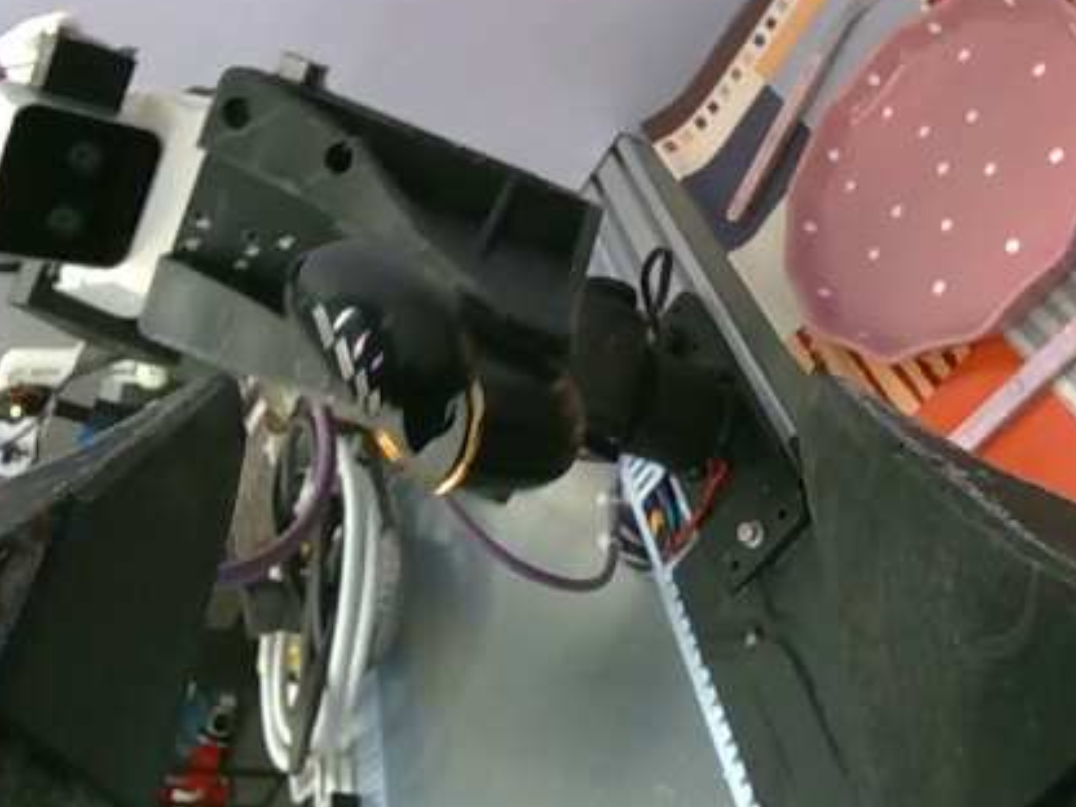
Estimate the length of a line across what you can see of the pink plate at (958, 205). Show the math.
Real size: about 18.9 cm
Opposite edges: (838, 342), (1075, 9)
Size in the image = sqrt((1075 - 838)^2 + (342 - 9)^2) = 409 px
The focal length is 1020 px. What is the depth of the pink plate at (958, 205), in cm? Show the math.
Distance = focal length * real size / size in the image = 1020 * 18.9 / 409 = 47.1 cm
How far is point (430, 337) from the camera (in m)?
0.163
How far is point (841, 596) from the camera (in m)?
0.128
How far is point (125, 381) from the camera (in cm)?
80.8
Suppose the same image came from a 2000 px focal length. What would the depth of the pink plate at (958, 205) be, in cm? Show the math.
Distance = focal length * real size / size in the image = 2000 * 18.9 / 409 = 92.4 cm
